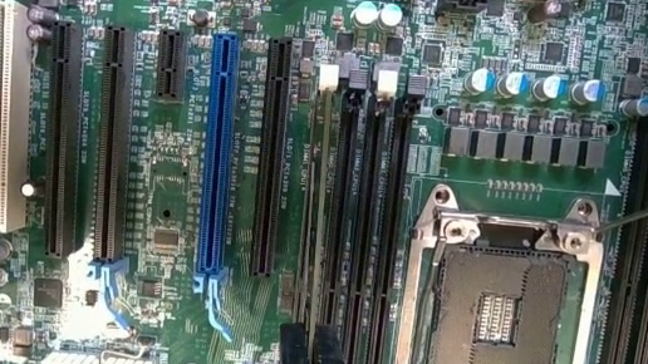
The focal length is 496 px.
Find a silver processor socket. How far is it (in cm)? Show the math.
Position in the image: (502, 301)
Endpoints: (404, 289), (594, 312)
Span in pixels = √((594 - 404)² + (312 - 289)²) = 191 px
Actual span ≈ 7.8 cm
Distance from the camera = focal length × actual span / span in pixels = 496 × 7.8 / 191 = 20.3 cm
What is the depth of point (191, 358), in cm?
20.6
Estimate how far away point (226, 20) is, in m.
0.190
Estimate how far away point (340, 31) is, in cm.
19.0
